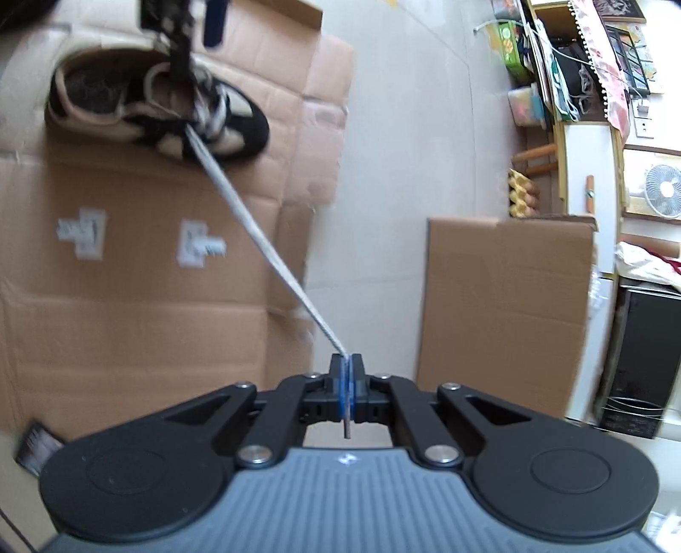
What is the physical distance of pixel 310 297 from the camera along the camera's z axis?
17.18 inches

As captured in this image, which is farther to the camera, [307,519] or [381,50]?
[381,50]

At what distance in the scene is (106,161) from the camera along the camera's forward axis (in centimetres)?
22.4

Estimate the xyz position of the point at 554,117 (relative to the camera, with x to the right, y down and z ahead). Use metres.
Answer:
(0.677, -0.556, 0.784)

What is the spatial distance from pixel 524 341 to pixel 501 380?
0.09 meters

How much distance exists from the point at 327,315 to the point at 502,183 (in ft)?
2.57

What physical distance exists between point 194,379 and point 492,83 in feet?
3.74

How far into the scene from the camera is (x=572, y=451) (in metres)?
0.05

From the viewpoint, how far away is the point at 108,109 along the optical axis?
190 mm

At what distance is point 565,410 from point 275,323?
0.48 meters

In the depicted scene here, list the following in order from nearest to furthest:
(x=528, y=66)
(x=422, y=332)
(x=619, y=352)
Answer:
(x=422, y=332)
(x=619, y=352)
(x=528, y=66)

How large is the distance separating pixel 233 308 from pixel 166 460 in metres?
0.32

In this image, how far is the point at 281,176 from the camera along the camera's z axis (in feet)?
1.22

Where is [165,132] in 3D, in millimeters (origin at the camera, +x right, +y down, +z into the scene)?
(-152, -125, 206)

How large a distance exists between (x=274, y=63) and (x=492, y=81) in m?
0.86

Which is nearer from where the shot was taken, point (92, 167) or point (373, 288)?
point (92, 167)

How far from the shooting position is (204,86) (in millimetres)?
221

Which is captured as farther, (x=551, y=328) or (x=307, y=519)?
(x=551, y=328)

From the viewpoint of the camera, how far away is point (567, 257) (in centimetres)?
40.7

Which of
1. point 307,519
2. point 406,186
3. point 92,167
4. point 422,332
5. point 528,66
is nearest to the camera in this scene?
point 307,519

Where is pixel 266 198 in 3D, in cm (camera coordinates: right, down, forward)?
(-10.1, -10.4, 36.2)

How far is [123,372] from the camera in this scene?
26.2 cm

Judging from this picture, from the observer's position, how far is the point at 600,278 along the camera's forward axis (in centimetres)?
74.3
